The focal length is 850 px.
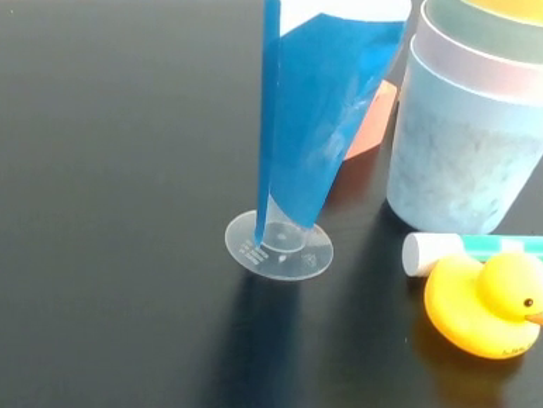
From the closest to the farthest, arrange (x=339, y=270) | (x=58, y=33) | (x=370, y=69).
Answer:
(x=370, y=69), (x=339, y=270), (x=58, y=33)

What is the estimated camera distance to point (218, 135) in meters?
0.511

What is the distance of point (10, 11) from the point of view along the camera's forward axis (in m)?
0.615

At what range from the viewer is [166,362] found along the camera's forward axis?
1.139 feet

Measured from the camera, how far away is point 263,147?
1.276 feet

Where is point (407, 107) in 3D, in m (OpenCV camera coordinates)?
(0.066, -0.047, 0.429)

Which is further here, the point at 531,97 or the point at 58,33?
the point at 58,33

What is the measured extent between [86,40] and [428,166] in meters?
0.281

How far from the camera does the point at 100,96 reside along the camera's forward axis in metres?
0.531

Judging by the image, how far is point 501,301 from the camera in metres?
0.368

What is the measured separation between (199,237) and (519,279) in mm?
152

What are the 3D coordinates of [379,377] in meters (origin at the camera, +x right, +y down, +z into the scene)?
(0.045, 0.073, 0.361)

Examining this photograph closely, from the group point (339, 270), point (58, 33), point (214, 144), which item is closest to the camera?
point (339, 270)

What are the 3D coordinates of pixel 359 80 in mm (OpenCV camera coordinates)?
(35, -49, 348)

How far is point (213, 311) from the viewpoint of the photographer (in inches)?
14.91

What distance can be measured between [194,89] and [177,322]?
0.227 m

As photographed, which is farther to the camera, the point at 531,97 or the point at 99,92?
the point at 99,92

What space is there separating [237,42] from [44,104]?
0.171m

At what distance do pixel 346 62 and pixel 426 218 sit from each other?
0.442 feet

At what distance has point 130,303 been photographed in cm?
37.4

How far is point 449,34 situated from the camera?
38.7 centimetres

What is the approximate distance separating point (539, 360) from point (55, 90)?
320 mm
